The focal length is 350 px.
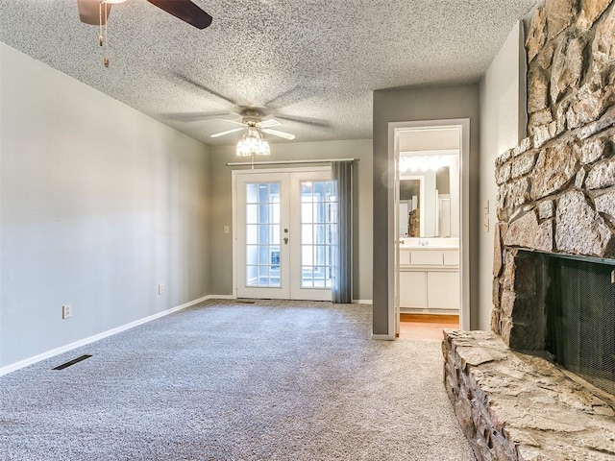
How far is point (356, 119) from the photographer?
4.23 meters

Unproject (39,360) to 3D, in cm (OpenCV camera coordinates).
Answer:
(-211, 103, 275)

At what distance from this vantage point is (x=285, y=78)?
3102 mm

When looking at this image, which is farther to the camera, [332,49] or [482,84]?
[482,84]

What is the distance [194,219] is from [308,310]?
2127 mm

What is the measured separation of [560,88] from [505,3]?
2.38ft

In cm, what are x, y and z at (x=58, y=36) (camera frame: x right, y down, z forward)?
(-175, -136, 246)

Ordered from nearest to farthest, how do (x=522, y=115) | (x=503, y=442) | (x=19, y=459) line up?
1. (x=503, y=442)
2. (x=19, y=459)
3. (x=522, y=115)

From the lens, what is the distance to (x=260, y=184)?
5.45 meters

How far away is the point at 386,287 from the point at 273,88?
2175mm

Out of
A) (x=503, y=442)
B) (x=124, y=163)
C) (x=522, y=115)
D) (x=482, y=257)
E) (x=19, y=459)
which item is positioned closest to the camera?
(x=503, y=442)

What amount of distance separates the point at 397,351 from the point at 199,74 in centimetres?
292

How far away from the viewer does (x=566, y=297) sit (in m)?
1.80

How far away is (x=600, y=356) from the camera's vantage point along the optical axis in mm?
1515

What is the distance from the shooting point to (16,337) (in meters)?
2.60

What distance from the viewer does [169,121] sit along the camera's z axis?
14.1ft

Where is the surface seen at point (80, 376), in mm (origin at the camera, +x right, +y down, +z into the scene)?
(-1610, 1031, 2473)

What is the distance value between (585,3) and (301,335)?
3.08 metres

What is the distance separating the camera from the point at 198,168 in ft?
17.1

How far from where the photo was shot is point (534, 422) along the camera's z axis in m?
1.24

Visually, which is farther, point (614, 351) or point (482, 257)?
point (482, 257)

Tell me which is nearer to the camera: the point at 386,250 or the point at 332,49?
the point at 332,49

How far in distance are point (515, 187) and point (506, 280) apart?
0.56 m
